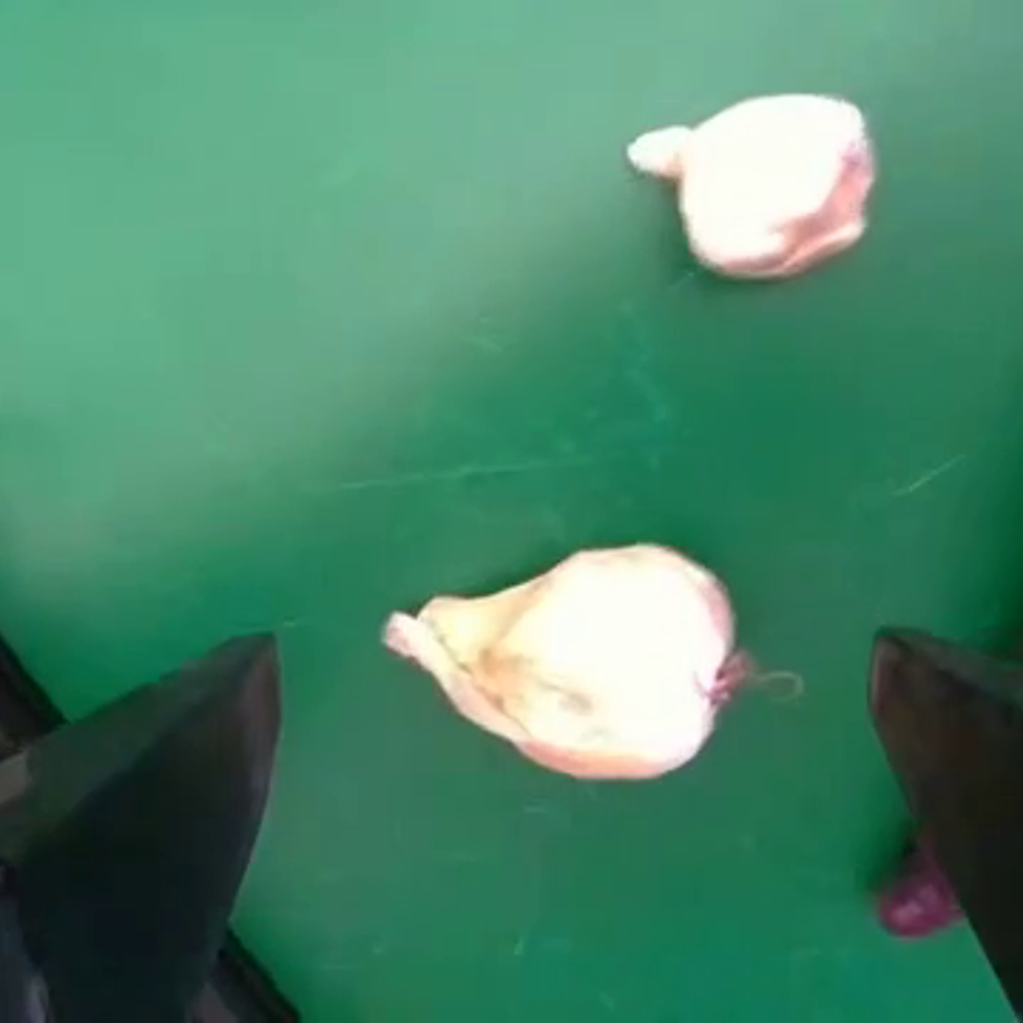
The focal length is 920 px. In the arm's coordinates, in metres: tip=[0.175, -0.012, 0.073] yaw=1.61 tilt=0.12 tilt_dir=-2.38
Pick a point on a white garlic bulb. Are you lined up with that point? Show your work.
White garlic bulb: pixel (592, 660)
Going straight down, the gripper lands at: (568, 544)
Gap right in the image ≈ 0.004 m
Gap up in the image ≈ -0.016 m
Image right, in the arm's axes = (cos(yaw), sin(yaw)) = (cos(1.61), sin(1.61)) = (-0.039, 0.999)
Image up, in the arm's axes = (-sin(yaw), cos(yaw)) = (-0.999, -0.039)
Move = gap right × image right + gap up × image up = 0.004 × (-0.039, 0.999) + (-0.016) × (-0.999, -0.039) = (0.016, 0.005) m
New position = tip + move = (0.175, -0.012) + (0.016, 0.005) = (0.191, -0.007) m
Length of the move = √(0.016² + 0.005²) = 0.017 m
Lined up (within 0.02 m)? 0.017 < 0.02, so yes
